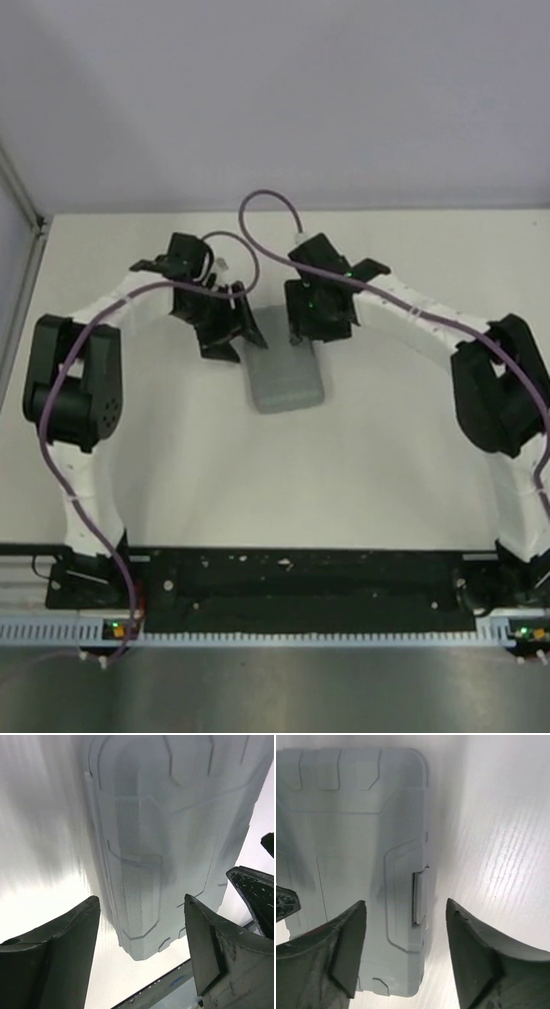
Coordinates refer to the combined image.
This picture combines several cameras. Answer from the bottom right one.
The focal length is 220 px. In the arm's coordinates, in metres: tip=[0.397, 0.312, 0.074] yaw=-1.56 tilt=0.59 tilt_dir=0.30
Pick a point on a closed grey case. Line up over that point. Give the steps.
Closed grey case: pixel (344, 849)
Spot straight below the gripper: (409, 899)
Gap right in the image ≈ -0.046 m
Gap up in the image ≈ 0.033 m
Image right, in the arm's axes = (cos(yaw), sin(yaw)) = (cos(-1.56), sin(-1.56)) = (0.011, -1.000)
Image up, in the arm's axes = (-sin(yaw), cos(yaw)) = (1.000, 0.011)
Move = gap right × image right + gap up × image up = -0.046 × (0.011, -1.000) + 0.033 × (1.000, 0.011) = (0.032, 0.046) m
Goal = tip + move = (0.397, 0.312) + (0.032, 0.046) = (0.429, 0.358) m
Distance to move = √(0.032² + 0.046²) = 0.056 m
Lined up to begin with (within 0.02 m)? 0.056 ≥ 0.02, so no
